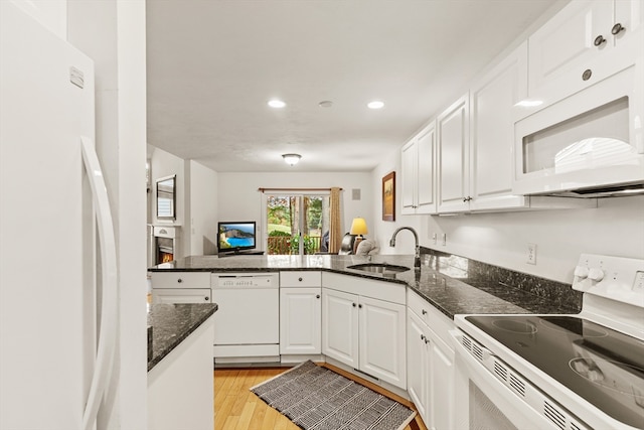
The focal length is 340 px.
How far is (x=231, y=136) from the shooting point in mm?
4211

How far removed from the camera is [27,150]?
59 cm

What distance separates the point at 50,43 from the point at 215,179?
22.4 feet

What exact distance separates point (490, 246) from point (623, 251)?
101 cm

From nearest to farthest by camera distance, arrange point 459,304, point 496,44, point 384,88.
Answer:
point 459,304 → point 496,44 → point 384,88

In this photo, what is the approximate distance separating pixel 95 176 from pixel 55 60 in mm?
230

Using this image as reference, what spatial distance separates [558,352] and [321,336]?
2.20m

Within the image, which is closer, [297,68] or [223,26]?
[223,26]

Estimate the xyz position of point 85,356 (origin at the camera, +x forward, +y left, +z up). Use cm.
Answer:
(74, 52, -31)

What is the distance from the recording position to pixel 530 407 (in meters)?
0.89

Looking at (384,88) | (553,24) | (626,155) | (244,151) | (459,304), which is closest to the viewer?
(626,155)

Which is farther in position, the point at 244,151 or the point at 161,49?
the point at 244,151

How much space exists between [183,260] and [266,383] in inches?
59.0

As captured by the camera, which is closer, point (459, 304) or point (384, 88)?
point (459, 304)

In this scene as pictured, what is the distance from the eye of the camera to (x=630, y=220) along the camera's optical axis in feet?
4.29

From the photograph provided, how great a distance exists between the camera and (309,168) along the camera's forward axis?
6934 mm

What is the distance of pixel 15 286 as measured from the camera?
56 cm

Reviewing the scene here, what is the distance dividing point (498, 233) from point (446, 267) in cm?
86

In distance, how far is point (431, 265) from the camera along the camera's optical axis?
10.8 ft

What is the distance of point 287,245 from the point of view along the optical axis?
7.60 m

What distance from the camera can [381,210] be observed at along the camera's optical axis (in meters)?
6.16

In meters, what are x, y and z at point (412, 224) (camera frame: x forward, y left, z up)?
(4.32, -1.15, -0.12)

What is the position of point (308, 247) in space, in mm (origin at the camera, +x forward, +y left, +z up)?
(7617, 305, -723)
